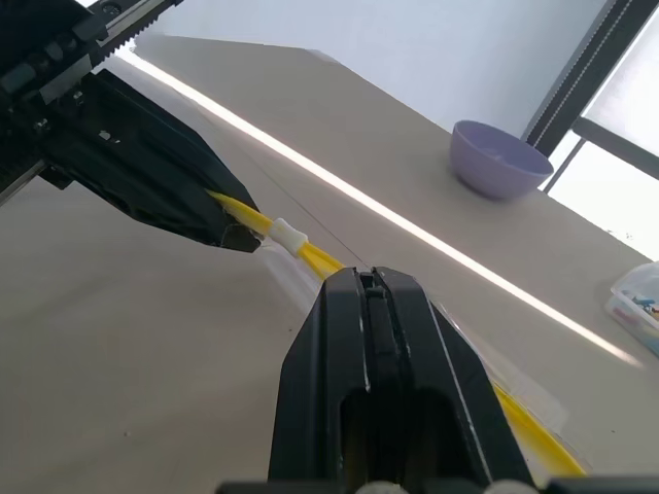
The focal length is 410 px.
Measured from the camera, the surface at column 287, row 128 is 48 cm away.
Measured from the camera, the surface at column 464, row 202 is 48 cm away.
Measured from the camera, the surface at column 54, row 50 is 12 cm away.
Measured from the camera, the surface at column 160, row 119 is 14 cm away.
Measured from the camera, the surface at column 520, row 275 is 39 cm away.
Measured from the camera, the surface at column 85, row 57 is 12 cm away.
